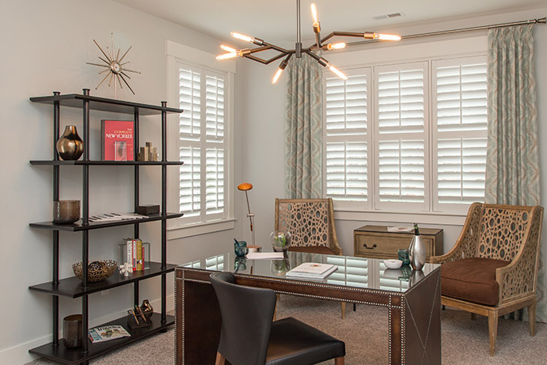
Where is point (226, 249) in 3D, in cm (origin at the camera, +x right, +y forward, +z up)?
(-53, 519, -75)

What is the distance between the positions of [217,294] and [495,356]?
2.22 m

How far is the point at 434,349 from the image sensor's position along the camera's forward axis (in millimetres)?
2449

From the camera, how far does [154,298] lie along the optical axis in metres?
4.37

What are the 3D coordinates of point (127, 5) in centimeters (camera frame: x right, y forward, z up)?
(-126, 409, 153)

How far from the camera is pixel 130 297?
4.14 metres

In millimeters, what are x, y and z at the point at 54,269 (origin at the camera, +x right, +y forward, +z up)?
(-1589, 3418, -635)

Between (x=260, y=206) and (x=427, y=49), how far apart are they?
2.48 m

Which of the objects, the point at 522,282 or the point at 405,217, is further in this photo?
the point at 405,217

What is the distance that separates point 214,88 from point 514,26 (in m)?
2.99

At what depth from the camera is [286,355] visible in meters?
2.10

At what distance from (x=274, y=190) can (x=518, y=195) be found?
2571mm

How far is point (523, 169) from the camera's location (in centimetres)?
392

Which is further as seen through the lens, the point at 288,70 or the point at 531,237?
the point at 288,70

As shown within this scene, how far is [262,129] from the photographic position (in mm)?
5405

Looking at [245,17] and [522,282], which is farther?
[245,17]

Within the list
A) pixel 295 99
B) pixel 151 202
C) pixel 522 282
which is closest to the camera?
pixel 522 282

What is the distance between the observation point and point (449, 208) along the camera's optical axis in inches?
170

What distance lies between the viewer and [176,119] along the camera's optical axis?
4.53 m

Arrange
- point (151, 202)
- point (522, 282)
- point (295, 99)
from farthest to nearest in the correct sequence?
point (295, 99)
point (151, 202)
point (522, 282)

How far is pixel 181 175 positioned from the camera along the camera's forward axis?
460cm

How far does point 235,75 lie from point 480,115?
8.83ft

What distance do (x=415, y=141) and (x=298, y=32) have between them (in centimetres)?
217
